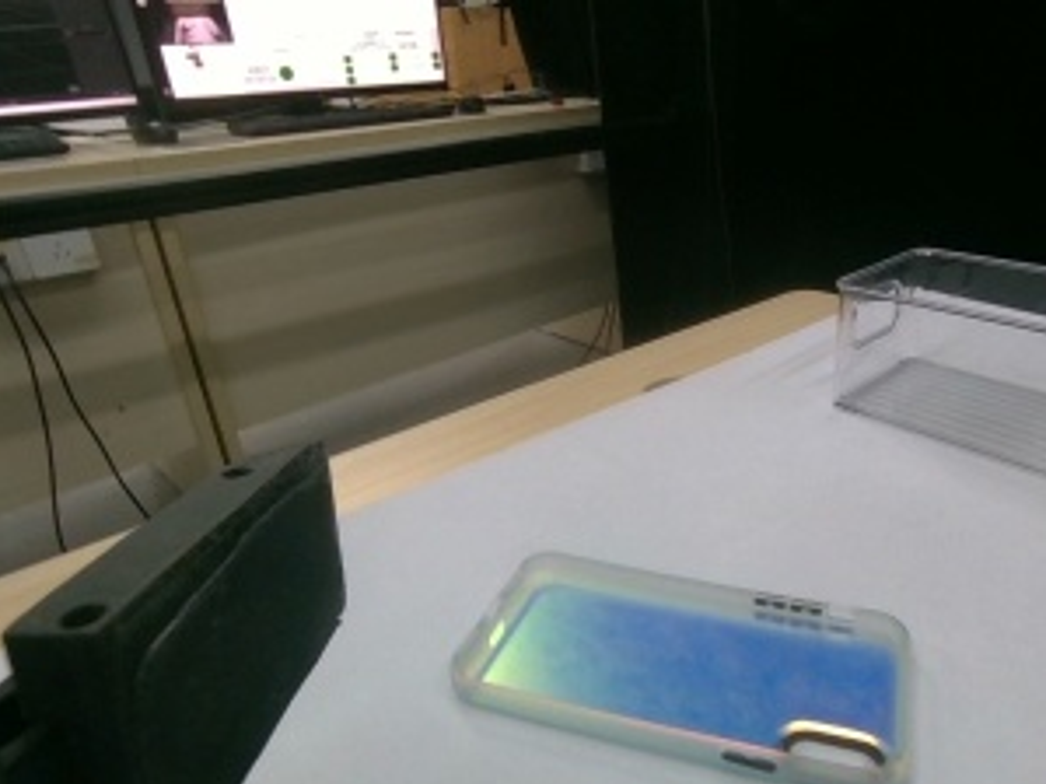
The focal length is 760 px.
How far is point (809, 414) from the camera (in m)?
0.431
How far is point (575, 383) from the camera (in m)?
0.536
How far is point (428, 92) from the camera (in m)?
1.747
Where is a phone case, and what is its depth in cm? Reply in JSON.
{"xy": [690, 670], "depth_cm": 25.9}
